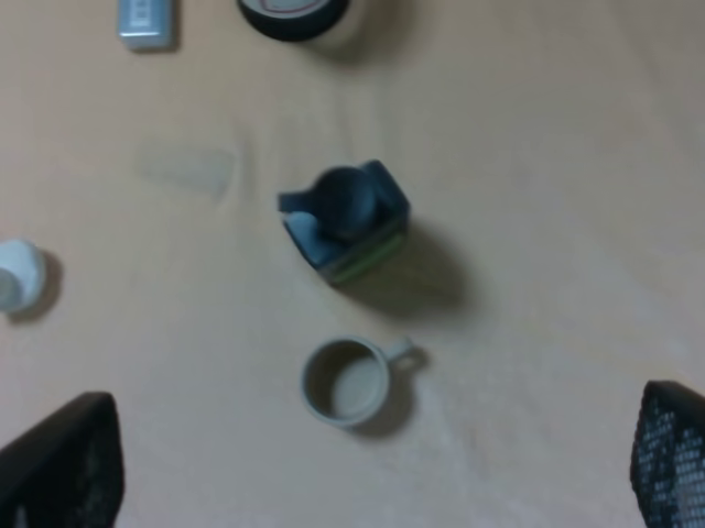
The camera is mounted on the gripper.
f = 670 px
Operator: Looking down the gripper's axis, how far ahead of the tips is the cup at x=347, y=381?
(1) 9.5 centimeters
(2) 27.1 centimeters
(3) 16.1 centimeters
(4) 45.6 centimeters
Robot: 2
